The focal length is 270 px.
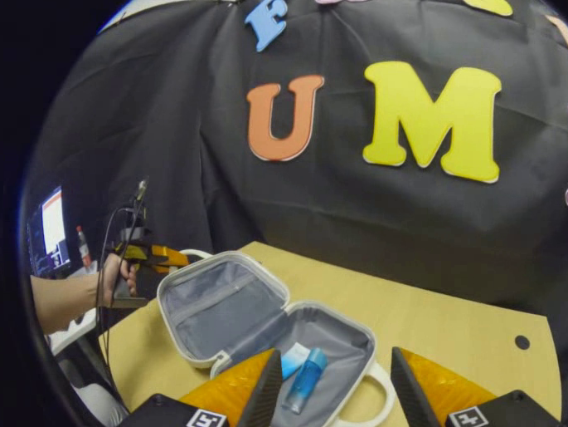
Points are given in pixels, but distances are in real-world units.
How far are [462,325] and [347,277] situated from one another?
14.69 inches

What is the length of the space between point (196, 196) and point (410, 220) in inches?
26.42

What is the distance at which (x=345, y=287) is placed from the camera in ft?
2.332

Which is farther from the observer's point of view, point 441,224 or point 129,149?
point 129,149

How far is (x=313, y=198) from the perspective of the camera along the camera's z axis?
78.5 centimetres

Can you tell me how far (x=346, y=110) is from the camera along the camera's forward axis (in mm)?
696

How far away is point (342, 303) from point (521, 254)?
500mm

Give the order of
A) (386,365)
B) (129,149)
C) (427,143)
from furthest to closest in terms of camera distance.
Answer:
(129,149) → (427,143) → (386,365)

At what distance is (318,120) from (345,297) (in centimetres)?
55.9

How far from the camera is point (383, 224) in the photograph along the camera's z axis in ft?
2.333

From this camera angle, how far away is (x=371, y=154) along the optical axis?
2.214 ft

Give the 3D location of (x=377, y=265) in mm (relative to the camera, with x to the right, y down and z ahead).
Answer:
(272, 166, 746)

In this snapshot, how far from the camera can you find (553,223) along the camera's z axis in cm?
41.3

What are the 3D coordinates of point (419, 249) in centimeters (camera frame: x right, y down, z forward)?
(36.8, 10.1, 67.5)

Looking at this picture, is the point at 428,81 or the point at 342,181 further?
the point at 342,181

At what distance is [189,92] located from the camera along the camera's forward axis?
2.734ft

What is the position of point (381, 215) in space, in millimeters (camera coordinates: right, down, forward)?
(264, 0, 710)

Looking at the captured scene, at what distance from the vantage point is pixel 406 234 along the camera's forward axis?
683 millimetres

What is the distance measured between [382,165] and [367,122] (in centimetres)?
14.1

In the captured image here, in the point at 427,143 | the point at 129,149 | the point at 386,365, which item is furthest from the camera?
the point at 129,149

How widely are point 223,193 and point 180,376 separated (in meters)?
0.667

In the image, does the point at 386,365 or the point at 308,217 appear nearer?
the point at 386,365

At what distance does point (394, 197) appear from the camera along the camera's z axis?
0.671 m
